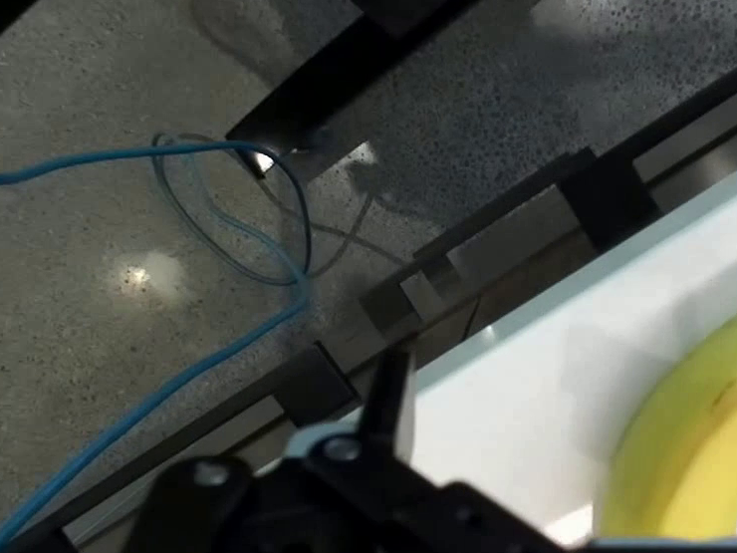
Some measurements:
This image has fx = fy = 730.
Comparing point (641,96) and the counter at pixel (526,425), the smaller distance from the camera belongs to the counter at pixel (526,425).
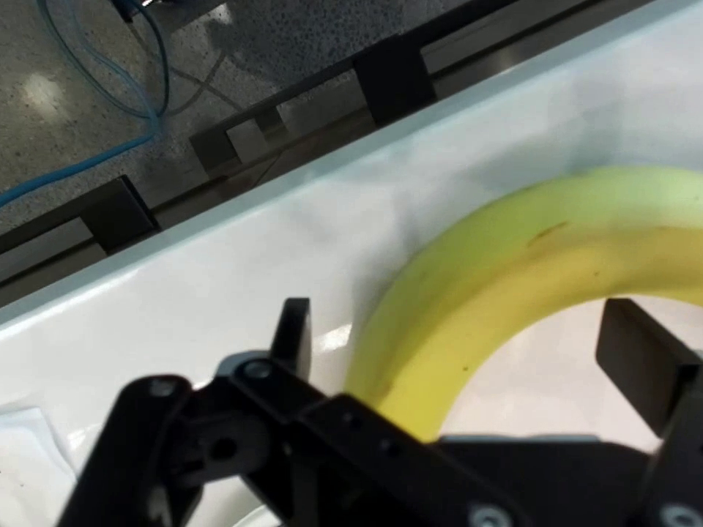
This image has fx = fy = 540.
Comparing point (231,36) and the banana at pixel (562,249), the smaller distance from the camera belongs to the banana at pixel (562,249).
